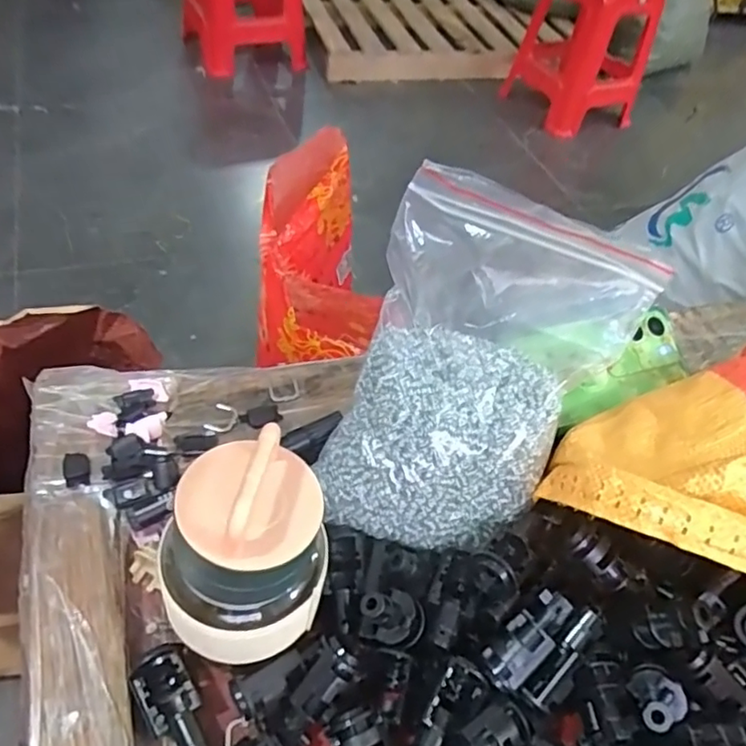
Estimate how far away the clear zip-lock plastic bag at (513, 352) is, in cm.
33.1
